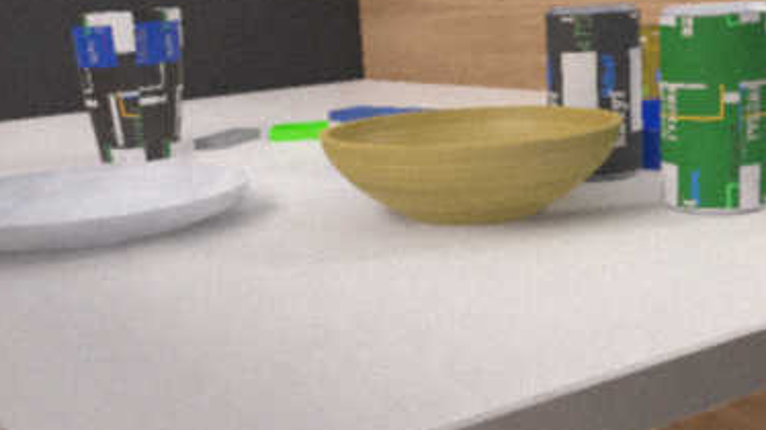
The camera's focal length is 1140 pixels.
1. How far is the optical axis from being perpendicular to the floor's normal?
Approximately 11°
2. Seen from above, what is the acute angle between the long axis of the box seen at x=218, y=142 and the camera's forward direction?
Approximately 23°
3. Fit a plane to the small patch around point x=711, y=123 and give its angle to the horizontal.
Approximately 90°
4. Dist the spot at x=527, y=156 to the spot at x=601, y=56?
Approximately 18 cm
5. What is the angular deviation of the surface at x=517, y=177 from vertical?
Approximately 37°
